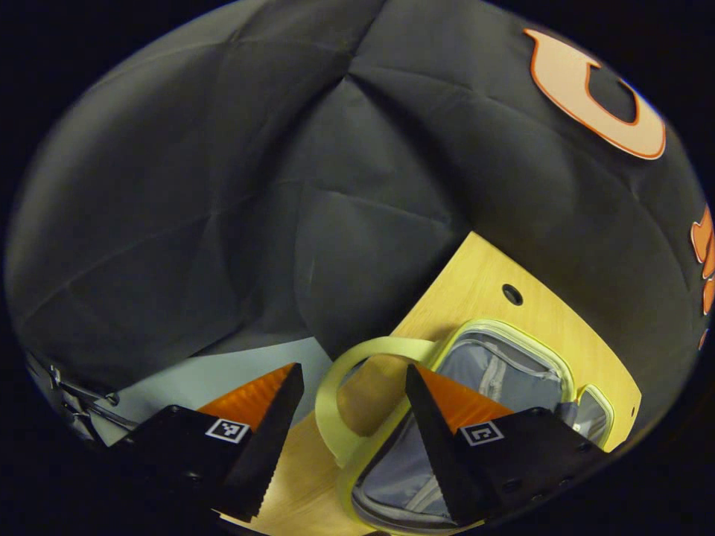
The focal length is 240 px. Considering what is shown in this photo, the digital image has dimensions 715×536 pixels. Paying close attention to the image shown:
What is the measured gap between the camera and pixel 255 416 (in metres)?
0.072

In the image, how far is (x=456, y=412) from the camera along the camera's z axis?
0.272 feet

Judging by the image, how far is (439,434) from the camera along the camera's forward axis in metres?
0.074

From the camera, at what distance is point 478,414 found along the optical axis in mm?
79

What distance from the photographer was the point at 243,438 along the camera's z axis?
0.176 feet

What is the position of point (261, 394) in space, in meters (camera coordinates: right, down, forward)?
(-0.046, 0.068, 0.092)

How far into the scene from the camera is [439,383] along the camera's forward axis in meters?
0.114

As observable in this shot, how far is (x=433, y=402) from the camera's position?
9.6 cm

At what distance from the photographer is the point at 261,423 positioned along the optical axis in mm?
68

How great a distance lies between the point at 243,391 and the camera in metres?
0.092
